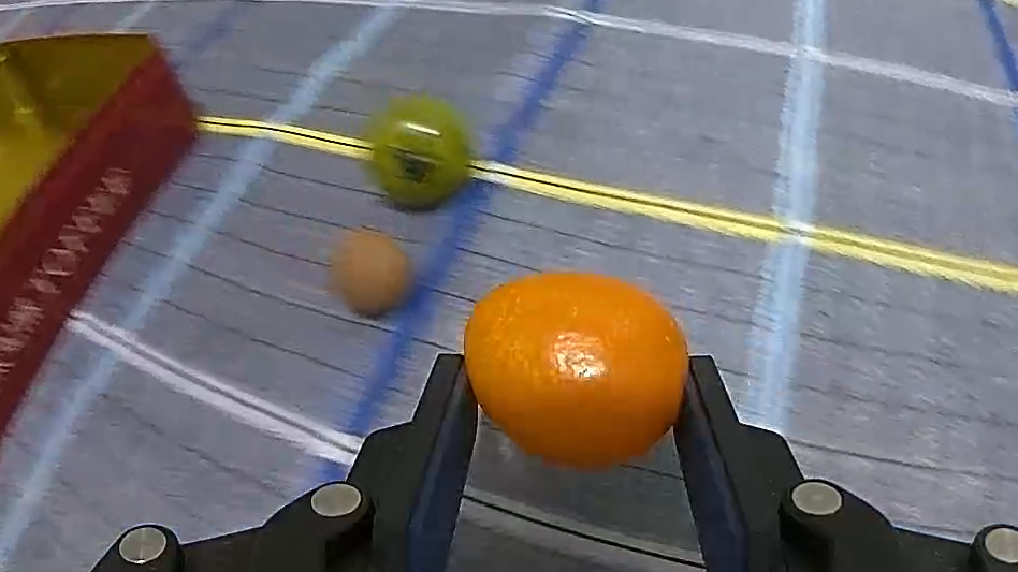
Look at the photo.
Real-world size check: is the small brown fruit at (368,270) or the green tomato at (419,149) larger?

green tomato

If the robot picked up the tin at (9,260), would it need to carry it left or right to reach the green tomato at (419,149)?

right

Relative to where the small brown fruit at (368,270) is in the frame, is the green tomato at (419,149) up or down?

up

Which direction, right or left, gets the tin at (9,260) over to the small brown fruit at (368,270)?

right

Does the tin at (9,260) need to move down or up in the image so that it reaches the green tomato at (419,149)?

up

